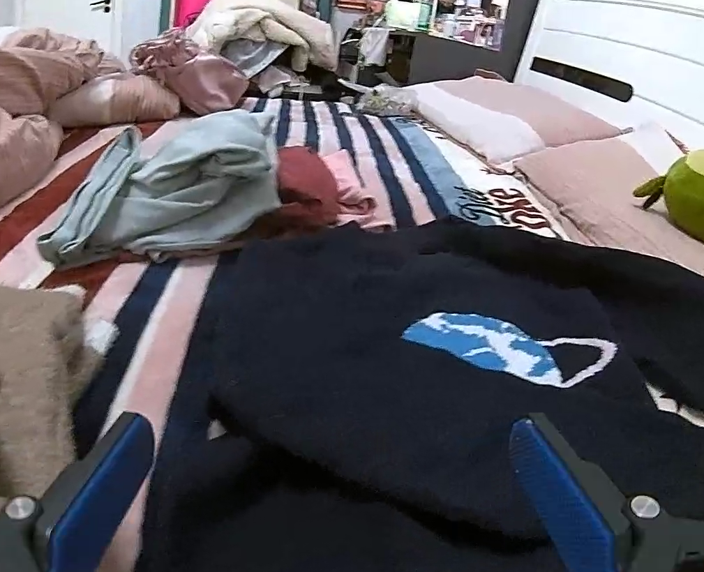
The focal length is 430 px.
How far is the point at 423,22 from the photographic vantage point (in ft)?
4.445

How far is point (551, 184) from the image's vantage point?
2.318 ft

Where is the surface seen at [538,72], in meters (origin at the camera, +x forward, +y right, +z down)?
(1.255, 0.659, -0.741)

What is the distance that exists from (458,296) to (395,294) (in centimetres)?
7.1

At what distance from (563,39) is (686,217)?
3.199ft

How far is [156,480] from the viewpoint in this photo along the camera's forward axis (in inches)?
8.14

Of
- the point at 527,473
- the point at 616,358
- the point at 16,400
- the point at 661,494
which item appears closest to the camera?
the point at 527,473

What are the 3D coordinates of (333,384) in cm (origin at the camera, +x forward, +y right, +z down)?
(26.5, -1.1, 6.2)

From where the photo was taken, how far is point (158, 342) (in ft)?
1.017

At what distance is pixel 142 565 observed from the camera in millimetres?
164

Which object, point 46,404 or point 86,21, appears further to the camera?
point 86,21

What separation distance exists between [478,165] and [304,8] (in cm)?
220.5

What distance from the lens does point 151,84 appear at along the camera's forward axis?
844mm

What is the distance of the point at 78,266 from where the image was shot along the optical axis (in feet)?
1.233

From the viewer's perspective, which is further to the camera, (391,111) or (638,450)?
(391,111)

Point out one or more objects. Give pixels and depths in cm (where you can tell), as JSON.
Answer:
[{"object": "white headboard", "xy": [684, 51]}, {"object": "striped bedspread", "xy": [168, 303], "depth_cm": 35.4}, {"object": "pink pillow", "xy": [580, 170], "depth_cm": 68.1}]

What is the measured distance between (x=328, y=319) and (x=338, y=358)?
0.151 ft

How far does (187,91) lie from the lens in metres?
0.881
